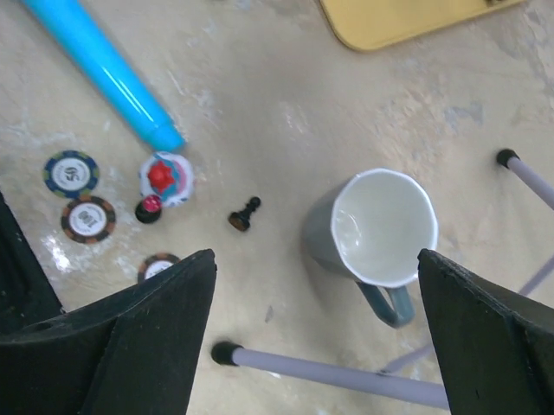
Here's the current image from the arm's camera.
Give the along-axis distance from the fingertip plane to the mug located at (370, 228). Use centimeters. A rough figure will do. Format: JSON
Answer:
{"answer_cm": 13}
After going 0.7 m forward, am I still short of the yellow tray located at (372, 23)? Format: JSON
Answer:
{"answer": false}
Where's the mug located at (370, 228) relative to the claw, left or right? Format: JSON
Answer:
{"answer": "right"}
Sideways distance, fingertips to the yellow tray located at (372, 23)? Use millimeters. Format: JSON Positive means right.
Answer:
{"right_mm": 60}
